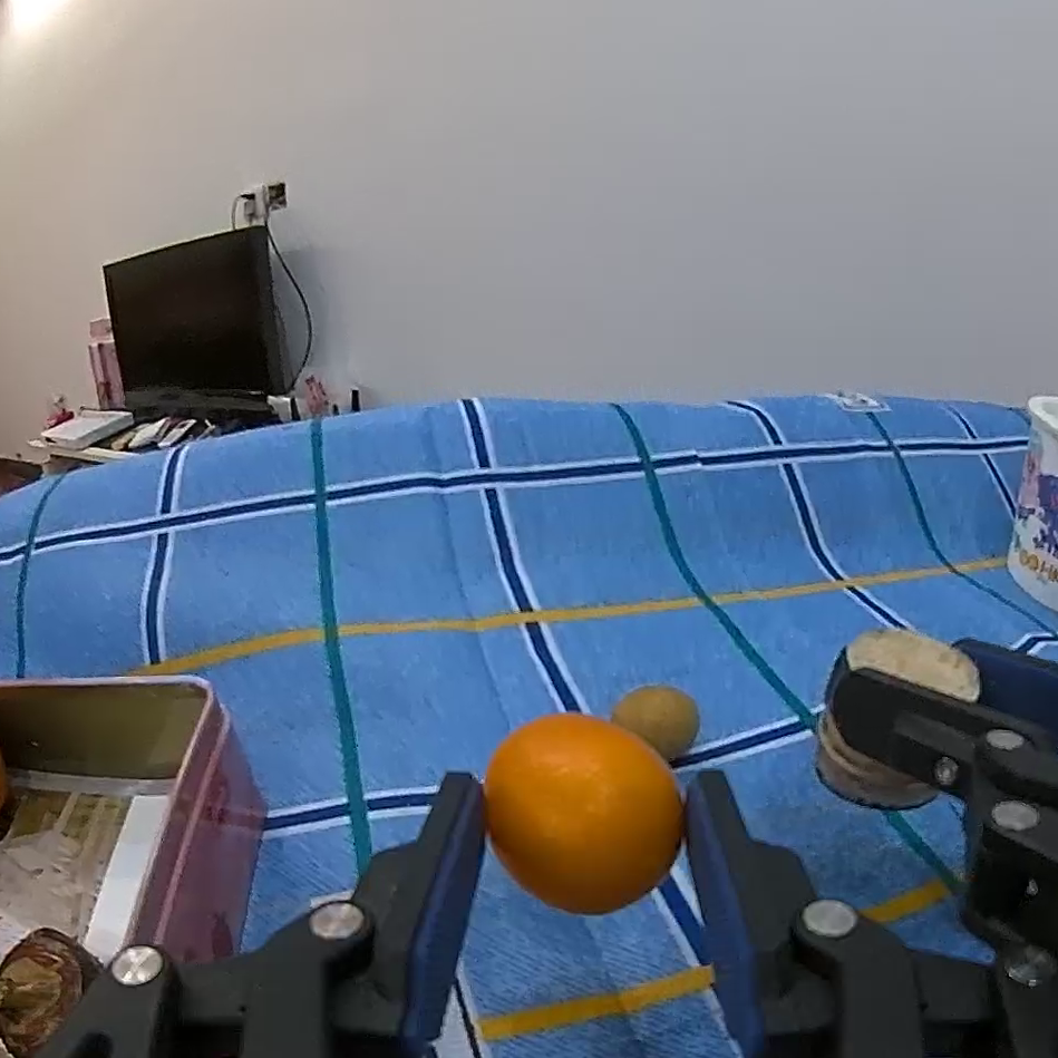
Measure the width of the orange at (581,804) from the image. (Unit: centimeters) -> Approx. 3.8 centimeters.
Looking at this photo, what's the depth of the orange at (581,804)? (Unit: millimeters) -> Approx. 112 millimeters.
